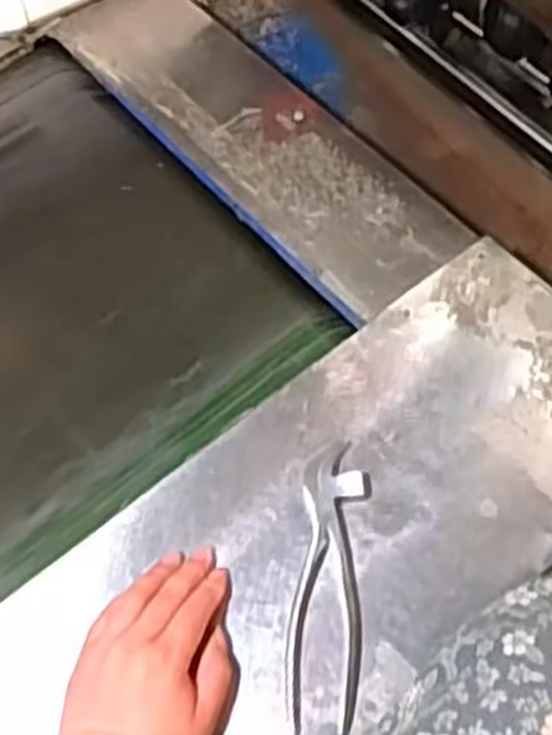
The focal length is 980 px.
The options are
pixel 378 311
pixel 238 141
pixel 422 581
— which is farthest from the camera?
pixel 238 141

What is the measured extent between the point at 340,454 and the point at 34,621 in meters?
0.238

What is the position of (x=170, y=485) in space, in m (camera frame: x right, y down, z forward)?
(-0.075, 0.083, 0.711)

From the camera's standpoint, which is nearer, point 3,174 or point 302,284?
point 302,284

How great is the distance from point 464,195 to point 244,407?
319 millimetres

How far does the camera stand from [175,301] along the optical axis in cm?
80.7

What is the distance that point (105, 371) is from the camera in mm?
792

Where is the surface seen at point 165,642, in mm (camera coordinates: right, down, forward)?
(-68, 169, 628)

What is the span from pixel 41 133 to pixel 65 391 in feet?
0.940

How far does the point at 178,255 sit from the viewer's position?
82.6 centimetres

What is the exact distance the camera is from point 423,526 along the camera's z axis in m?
0.695

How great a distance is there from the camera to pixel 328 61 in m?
1.008

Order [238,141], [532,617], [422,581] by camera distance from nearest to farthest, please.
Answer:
[532,617], [422,581], [238,141]

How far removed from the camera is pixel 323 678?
0.652 m

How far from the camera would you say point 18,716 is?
2.211ft

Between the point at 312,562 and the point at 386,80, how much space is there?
1.786ft

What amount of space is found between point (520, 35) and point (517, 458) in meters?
0.503

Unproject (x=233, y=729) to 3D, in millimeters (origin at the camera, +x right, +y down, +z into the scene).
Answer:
(-27, 227, 646)

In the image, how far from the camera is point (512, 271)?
0.782 m

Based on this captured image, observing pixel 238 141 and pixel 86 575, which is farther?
pixel 238 141

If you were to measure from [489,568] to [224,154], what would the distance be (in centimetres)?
42.7

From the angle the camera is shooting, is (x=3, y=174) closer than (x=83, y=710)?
No

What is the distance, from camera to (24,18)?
93.4cm
